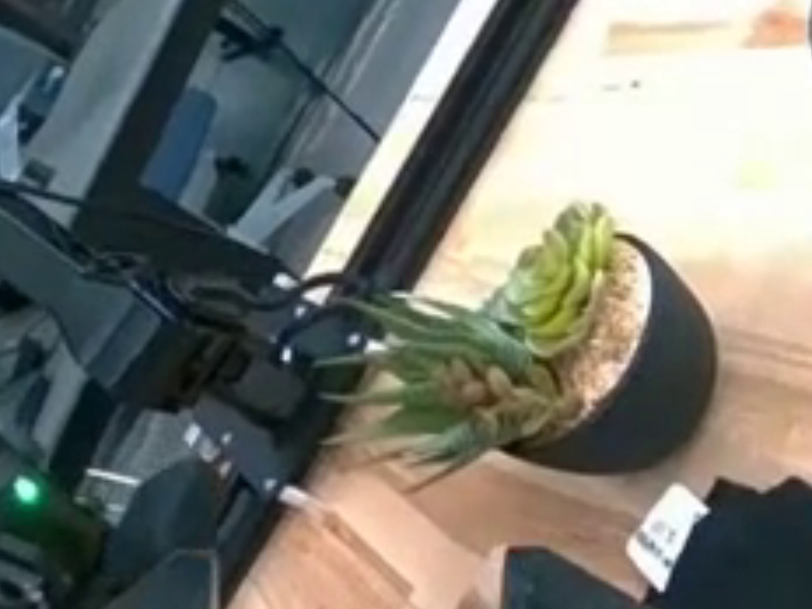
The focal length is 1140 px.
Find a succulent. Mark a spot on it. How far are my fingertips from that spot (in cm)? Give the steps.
Where the fingertips would meet: at (377, 594), depth ≈ 10.9 cm
Succulent: at (544, 306), depth ≈ 45.9 cm
Ahead = object depth - fingertip depth = 45.9 - 10.9 = 35.0 cm
Right of the fingertips ≈ 10.1 cm
Down from the fingertips ≈ -5.6 cm
Distance = √(ahead² + right² + down²) = √(35.0² + 10.1² + (-5.6)²) = 36.9 cm
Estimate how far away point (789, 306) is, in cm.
44.9
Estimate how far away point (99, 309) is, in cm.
69.1
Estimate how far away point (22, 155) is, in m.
1.578
